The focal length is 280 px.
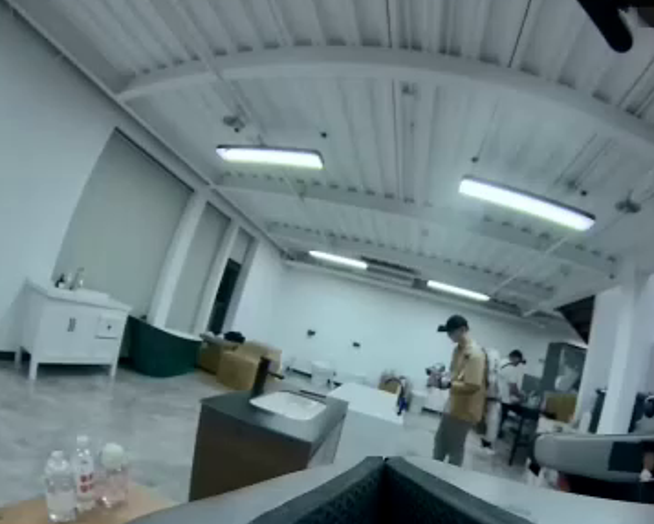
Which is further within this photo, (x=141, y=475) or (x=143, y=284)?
(x=143, y=284)

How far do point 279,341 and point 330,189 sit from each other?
3166mm

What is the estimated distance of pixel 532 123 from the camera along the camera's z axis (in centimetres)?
166.1

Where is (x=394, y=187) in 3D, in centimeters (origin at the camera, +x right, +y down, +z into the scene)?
(77.0, -88.9, 321.7)

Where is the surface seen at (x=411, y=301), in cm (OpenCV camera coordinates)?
(156.8, 71.2, 497.8)

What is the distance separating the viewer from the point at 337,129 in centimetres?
260.5

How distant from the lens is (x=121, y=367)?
118.61 inches

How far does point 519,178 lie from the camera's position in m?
2.221

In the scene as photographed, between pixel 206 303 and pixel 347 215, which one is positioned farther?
pixel 206 303

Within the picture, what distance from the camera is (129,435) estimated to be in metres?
1.645

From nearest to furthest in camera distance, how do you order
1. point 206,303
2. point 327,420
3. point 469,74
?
point 327,420, point 469,74, point 206,303

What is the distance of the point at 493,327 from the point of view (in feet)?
14.499

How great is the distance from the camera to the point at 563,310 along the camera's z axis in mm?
3705

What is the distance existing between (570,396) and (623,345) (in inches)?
55.06

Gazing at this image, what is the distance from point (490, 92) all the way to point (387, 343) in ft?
14.084

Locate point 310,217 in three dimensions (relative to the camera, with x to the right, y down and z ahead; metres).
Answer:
(-0.281, -0.756, 4.775)

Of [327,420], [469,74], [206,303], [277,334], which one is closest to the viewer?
[327,420]

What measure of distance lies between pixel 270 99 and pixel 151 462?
2983 millimetres

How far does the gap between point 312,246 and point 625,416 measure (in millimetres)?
5327

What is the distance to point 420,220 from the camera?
10.717 ft

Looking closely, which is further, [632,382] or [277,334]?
[277,334]

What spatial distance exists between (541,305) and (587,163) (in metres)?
3.233

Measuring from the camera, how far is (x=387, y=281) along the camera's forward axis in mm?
5137
